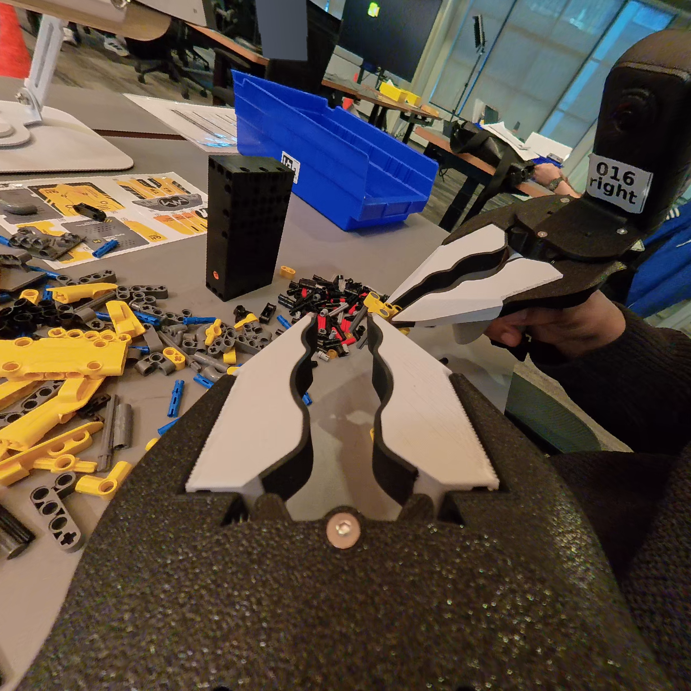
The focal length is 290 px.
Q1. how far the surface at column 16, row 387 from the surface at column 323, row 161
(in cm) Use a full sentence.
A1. The estimated distance from the surface at column 323, row 161 to the surface at column 16, row 387 is 39.2 cm.

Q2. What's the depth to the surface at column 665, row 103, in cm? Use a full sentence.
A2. The range from the camera to the surface at column 665, row 103 is 13.1 cm.

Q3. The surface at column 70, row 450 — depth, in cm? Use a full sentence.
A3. Measured from the camera, the surface at column 70, row 450 is 13.8 cm away.

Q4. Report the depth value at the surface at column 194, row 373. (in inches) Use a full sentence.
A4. Looking through the camera, the surface at column 194, row 373 is about 7.6 in away.

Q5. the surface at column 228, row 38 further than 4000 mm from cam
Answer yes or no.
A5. No

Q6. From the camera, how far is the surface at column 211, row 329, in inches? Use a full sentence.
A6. The surface at column 211, row 329 appears at a camera distance of 8.1 in.

